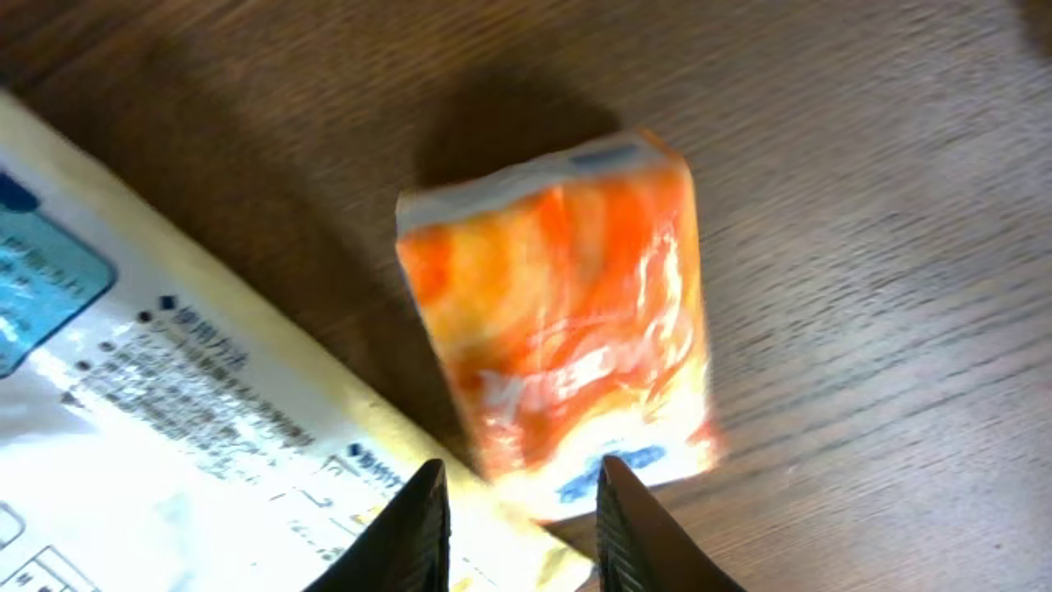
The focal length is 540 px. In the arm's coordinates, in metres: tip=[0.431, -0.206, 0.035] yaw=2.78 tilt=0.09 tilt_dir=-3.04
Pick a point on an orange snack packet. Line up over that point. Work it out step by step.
Orange snack packet: at (549, 255)
Going straight down, the gripper lands at: (520, 456)
Offset right in the picture ≈ 0.005 m
Offset up in the picture ≈ 0.040 m
Picture right, in the arm's axes = (cos(yaw), sin(yaw)) = (cos(2.78), sin(2.78)) = (-0.935, 0.354)
Picture up, in the arm's axes = (-sin(yaw), cos(yaw)) = (-0.354, -0.935)
Move = offset right × picture right + offset up × picture up = 0.005 × (-0.935, 0.354) + 0.040 × (-0.354, -0.935) = (-0.019, -0.036) m
New position = tip + move = (0.431, -0.206) + (-0.019, -0.036) = (0.412, -0.242) m
Distance to move = √((-0.019)² + (-0.036)²) = 0.041 m
Lined up before moving (within 0.02 m)? 0.041 ≥ 0.02, so no
